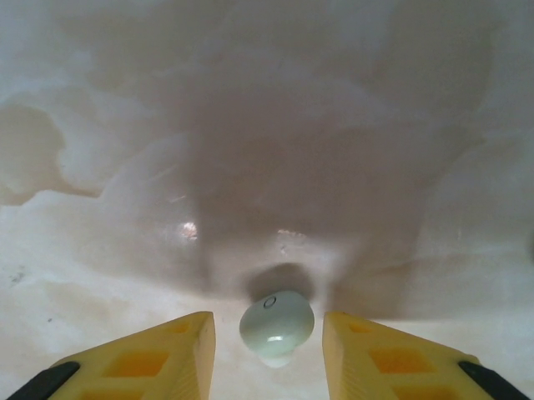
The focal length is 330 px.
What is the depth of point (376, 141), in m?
0.071
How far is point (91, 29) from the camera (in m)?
0.069
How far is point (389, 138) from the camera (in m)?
0.070
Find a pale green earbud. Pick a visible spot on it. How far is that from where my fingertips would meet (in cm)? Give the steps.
Where the fingertips would meet: pixel (269, 327), depth ≈ 9.3 cm
Pale green earbud: pixel (277, 324), depth ≈ 8.5 cm
Ahead = object depth − fingertip depth = 8.5 − 9.3 = -0.8 cm
Right of the fingertips ≈ 0.2 cm
Down from the fingertips ≈ -0.4 cm
Total distance = √(ahead² + right² + down²) = √((-0.8)² + 0.2² + (-0.4)²) = 0.9 cm
